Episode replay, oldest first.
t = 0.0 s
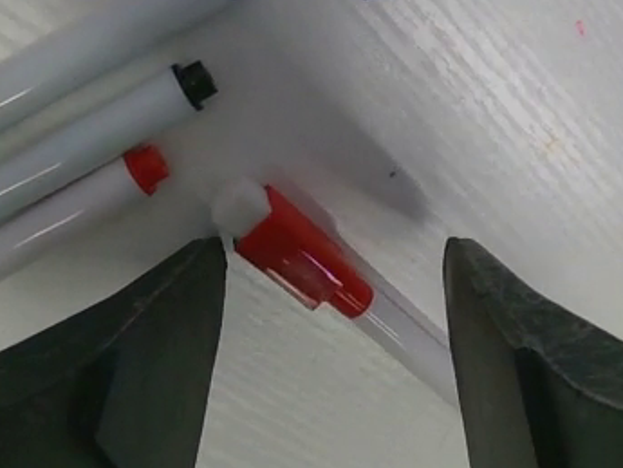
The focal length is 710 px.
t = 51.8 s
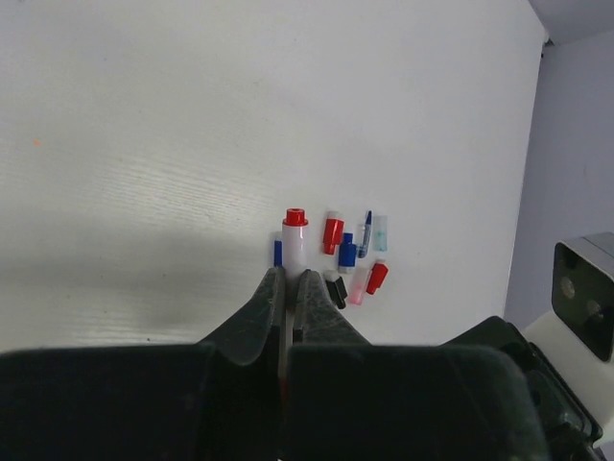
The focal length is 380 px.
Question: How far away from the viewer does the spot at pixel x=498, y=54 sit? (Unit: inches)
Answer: 22.0 in

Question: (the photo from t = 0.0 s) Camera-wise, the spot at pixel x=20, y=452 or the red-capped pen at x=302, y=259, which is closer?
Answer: the spot at pixel x=20, y=452

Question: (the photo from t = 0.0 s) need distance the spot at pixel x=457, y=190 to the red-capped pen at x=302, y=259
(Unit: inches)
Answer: 1.5 in

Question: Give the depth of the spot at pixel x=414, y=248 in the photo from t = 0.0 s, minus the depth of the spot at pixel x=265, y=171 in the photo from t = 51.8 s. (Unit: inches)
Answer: -5.9 in

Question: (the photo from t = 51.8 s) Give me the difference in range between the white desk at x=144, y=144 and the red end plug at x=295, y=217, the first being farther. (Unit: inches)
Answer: 4.3 in

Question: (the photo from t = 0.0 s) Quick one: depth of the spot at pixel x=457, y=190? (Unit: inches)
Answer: 6.1 in

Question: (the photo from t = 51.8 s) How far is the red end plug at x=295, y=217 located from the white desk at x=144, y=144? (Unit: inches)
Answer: 6.3 in

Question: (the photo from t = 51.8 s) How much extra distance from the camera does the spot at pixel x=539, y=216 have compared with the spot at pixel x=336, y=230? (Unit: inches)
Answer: 13.1 in

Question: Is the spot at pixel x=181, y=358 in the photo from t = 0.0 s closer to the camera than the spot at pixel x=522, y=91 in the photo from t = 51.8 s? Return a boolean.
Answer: true

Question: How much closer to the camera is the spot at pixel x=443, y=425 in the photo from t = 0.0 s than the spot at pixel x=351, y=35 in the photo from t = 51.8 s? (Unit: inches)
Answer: 6.8 in

